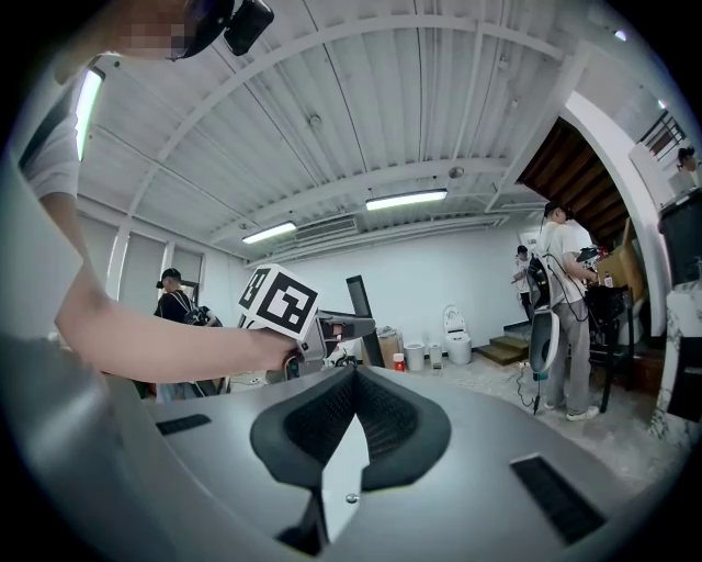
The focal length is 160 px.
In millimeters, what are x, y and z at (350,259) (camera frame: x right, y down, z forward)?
(-136, -590, 5657)

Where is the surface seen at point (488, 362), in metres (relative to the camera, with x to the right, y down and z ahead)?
(3.209, 2.058, 3.076)

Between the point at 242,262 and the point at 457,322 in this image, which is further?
the point at 242,262

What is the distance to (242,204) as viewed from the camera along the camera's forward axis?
3676 millimetres

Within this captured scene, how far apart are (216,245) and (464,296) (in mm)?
8267

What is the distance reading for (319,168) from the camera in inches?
121.78

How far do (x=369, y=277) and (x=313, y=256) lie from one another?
7.262ft

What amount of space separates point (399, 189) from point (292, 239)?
3939 mm

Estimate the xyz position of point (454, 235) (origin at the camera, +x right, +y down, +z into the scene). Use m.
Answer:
(3.354, -1.386, 5.010)

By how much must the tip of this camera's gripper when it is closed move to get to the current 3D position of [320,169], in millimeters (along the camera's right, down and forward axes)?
(-701, -2313, 3016)

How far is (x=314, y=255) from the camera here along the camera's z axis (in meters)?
5.981

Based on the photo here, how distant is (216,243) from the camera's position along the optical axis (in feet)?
15.333

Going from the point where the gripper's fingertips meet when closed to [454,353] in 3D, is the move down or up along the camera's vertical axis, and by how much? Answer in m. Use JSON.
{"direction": "down", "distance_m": 1.942}

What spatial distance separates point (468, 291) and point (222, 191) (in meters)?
7.270

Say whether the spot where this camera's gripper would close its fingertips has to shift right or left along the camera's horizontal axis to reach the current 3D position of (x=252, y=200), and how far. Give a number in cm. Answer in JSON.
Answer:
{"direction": "left", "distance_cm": 257.2}

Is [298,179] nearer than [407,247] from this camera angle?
Yes

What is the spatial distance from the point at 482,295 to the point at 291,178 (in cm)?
616.4

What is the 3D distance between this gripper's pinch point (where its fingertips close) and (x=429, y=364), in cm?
488.8

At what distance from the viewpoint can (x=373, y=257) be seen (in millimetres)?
5484

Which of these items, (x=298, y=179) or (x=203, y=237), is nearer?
(x=298, y=179)

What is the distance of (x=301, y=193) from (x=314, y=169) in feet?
2.581

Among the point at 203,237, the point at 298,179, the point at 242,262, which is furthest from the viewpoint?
the point at 242,262

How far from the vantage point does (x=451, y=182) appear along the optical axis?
3548mm

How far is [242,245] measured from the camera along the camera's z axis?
546.2 cm

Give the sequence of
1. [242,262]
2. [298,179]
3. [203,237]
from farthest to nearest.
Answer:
[242,262] → [203,237] → [298,179]

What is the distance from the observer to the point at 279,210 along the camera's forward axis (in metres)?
3.821

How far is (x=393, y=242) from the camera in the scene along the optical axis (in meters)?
5.404
